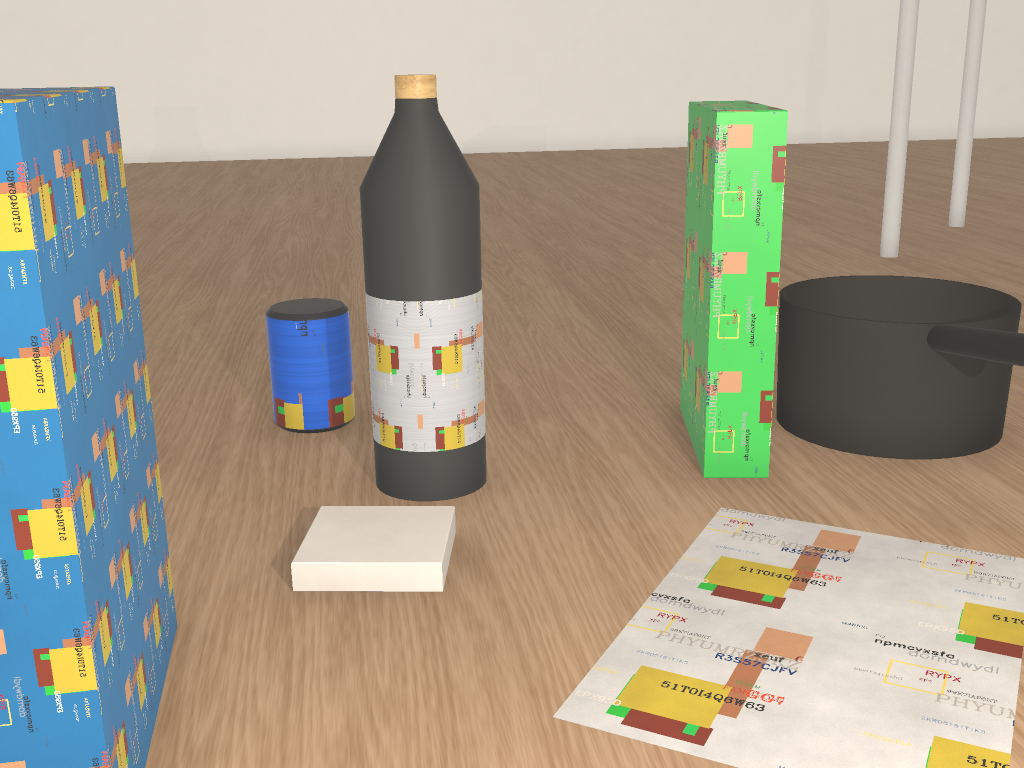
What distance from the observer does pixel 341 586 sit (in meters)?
0.693

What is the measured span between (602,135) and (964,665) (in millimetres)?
3432

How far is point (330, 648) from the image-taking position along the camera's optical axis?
0.628 meters

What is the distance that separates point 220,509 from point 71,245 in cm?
41.4

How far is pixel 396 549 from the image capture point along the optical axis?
706mm

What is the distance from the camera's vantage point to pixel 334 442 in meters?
0.965

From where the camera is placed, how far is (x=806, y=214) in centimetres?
226.0

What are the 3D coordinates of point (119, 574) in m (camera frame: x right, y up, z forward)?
(-0.176, -0.086, 0.494)

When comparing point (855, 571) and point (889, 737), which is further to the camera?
point (855, 571)

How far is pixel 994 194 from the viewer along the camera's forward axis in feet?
8.259

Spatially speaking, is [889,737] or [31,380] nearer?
[31,380]

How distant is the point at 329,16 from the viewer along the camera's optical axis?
11.919ft

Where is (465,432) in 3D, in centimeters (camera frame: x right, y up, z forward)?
(-3.5, -3.7, 83.0)

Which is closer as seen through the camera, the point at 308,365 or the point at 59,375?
the point at 59,375

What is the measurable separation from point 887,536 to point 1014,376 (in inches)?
18.07

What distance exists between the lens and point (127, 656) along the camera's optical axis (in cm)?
49.9

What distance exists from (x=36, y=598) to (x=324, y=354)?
0.560 metres
